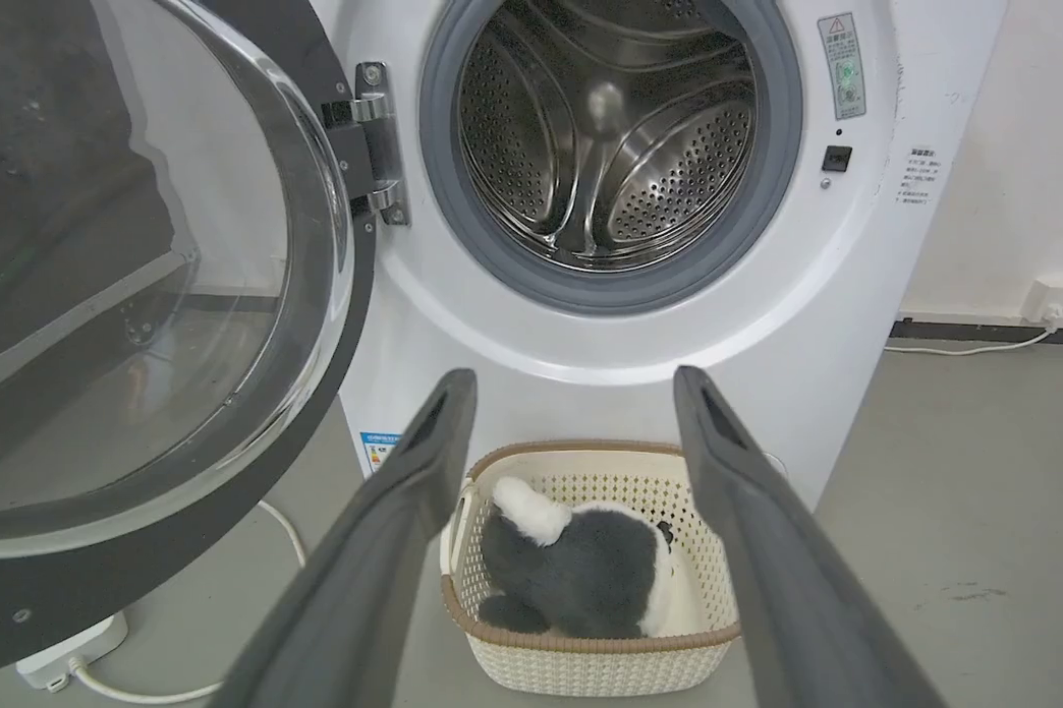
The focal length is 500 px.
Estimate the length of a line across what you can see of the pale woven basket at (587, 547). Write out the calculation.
Physical size ≈ 25.5 cm
Edge pixels: (582, 442), (595, 696)
Apparent size = √((595 - 582)² + (696 - 442)²) = 254 px
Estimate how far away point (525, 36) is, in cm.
67.5
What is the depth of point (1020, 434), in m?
0.85
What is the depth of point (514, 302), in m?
0.53
